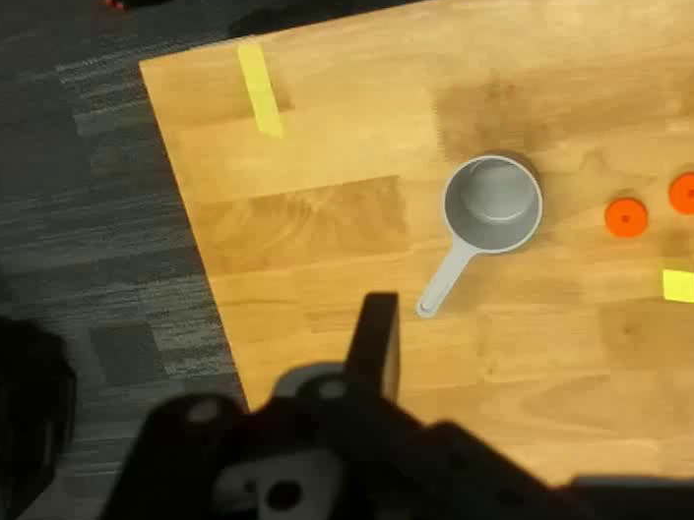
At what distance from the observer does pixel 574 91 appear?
603 mm

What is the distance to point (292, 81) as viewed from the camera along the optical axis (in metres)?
0.685

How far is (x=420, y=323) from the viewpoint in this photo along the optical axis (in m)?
0.732

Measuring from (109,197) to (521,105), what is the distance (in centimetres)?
128.2

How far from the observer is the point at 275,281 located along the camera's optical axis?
76.9 cm

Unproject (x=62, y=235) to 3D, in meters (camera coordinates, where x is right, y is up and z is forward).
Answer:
(-0.648, 0.059, 1.794)

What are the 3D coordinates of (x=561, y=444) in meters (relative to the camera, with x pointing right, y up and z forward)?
(0.222, -0.192, 0.731)

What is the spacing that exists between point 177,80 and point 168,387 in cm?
125.8

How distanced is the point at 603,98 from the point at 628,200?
3.63 inches

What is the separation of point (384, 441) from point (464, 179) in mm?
563

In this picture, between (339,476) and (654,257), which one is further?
(654,257)

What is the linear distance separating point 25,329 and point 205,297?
1.692ft

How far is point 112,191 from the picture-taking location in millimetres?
1702

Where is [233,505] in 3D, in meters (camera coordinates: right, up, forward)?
(-0.016, -0.036, 0.112)

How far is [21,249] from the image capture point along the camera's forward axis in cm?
184.7

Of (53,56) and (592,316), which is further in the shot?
(53,56)

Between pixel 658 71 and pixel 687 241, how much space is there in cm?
15.6

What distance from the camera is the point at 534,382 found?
0.715 meters

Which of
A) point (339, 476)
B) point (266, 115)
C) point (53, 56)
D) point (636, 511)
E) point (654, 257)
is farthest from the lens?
point (53, 56)

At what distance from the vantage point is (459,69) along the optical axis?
629 mm

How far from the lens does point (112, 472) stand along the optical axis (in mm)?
2012

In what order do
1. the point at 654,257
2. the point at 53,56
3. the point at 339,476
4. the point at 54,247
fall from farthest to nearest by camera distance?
the point at 54,247 → the point at 53,56 → the point at 654,257 → the point at 339,476

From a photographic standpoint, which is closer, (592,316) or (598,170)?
(598,170)
